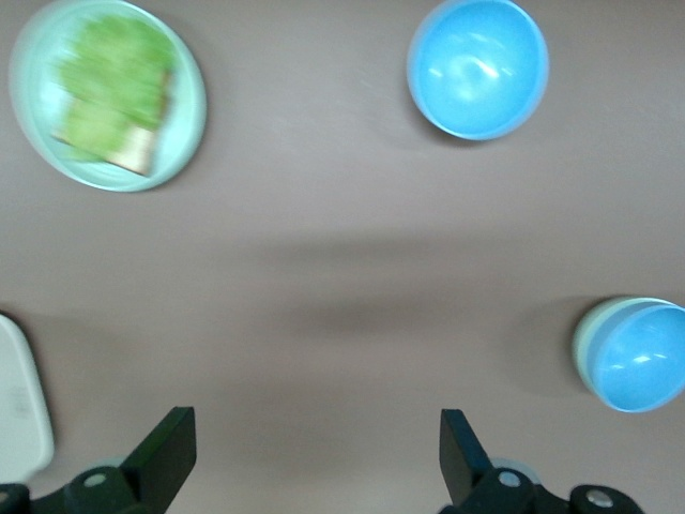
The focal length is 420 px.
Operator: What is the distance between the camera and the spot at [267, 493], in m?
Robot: 0.576
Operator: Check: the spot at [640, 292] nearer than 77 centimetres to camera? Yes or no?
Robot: yes
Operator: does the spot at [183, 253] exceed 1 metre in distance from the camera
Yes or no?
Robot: no
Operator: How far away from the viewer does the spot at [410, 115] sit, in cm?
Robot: 47.1
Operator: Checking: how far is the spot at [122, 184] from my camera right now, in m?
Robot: 0.479
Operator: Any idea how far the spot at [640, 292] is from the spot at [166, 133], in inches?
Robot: 23.7
